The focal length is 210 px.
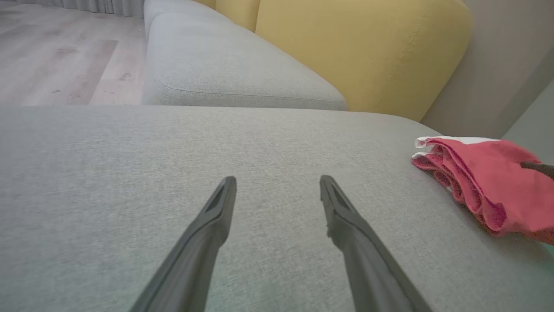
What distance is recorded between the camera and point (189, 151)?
0.203m

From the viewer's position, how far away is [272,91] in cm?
52.6

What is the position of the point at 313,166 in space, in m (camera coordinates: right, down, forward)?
(0.038, 0.001, 0.226)

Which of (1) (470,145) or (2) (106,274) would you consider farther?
(1) (470,145)

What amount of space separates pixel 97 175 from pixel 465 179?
354 mm

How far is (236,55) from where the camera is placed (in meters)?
0.604

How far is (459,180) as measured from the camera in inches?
9.06

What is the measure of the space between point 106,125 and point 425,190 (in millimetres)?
364

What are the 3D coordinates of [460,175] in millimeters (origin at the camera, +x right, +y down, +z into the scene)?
(208, 12, 234)

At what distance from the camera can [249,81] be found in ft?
1.690

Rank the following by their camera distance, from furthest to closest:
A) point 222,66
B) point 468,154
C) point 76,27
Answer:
point 76,27, point 222,66, point 468,154

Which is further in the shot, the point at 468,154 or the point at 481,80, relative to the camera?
the point at 481,80

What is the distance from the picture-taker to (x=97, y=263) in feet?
0.365

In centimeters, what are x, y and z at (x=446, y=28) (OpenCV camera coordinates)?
(45.9, -37.3, 54.9)

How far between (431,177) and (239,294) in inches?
11.09

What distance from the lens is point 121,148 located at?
0.187 meters

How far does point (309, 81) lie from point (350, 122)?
29.8 centimetres

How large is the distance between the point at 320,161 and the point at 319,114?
177 millimetres

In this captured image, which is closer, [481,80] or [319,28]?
[481,80]

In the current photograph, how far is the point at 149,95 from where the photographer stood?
45.8 centimetres

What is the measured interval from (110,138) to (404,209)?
29.4 cm

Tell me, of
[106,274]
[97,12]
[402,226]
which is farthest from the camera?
[97,12]

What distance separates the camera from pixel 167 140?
0.211m
